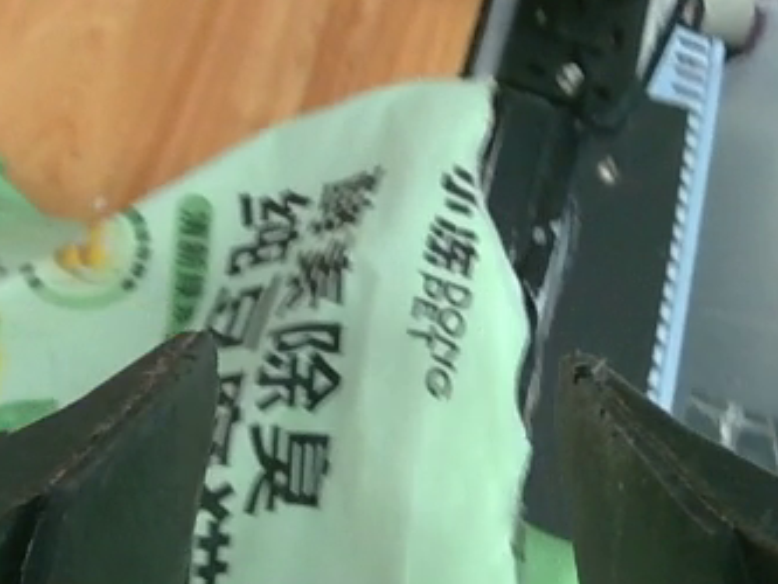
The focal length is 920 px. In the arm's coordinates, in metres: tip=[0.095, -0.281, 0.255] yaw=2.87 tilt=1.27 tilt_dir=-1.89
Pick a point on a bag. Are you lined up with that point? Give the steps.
Bag: pixel (325, 288)
Spot straight below the gripper: (326, 449)
Gap right in the image ≈ -0.002 m
Gap up in the image ≈ 0.042 m
Image right, in the arm's axes = (cos(yaw), sin(yaw)) = (cos(2.87), sin(2.87)) = (-0.963, 0.268)
Image up, in the arm's axes = (-sin(yaw), cos(yaw)) = (-0.268, -0.963)
Move = gap right · image right + gap up · image up = -0.002 · (-0.963, 0.268) + 0.042 · (-0.268, -0.963) = (-0.009, -0.041) m
Goal = tip + move = (0.095, -0.281) + (-0.009, -0.041) = (0.086, -0.322) m
Distance to move = √((-0.009)² + (-0.041)²) = 0.042 m
Lined up (within 0.02 m)? 0.042 ≥ 0.02, so no
